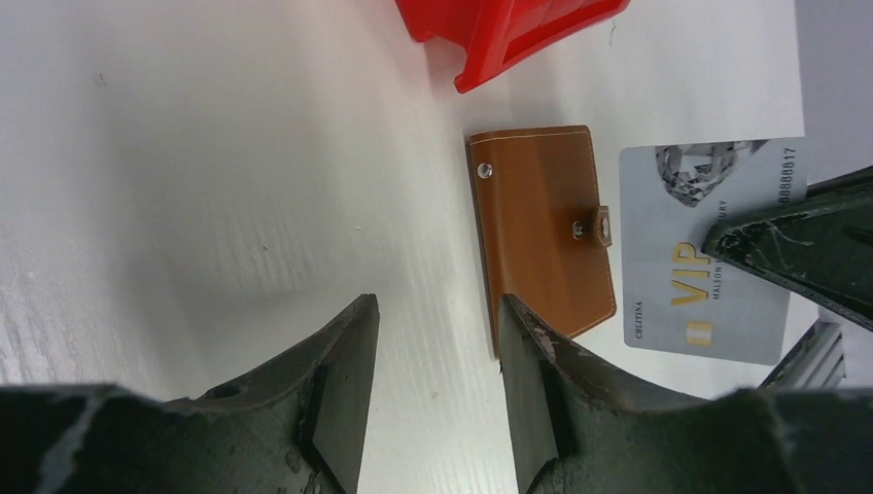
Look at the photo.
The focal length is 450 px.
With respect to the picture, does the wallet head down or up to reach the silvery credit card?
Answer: down
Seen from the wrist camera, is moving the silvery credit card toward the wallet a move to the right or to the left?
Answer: left
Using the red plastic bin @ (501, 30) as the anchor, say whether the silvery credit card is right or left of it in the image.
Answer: right
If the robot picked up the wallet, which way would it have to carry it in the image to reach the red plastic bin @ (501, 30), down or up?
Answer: up
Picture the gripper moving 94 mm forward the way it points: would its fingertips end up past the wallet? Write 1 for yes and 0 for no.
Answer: 1
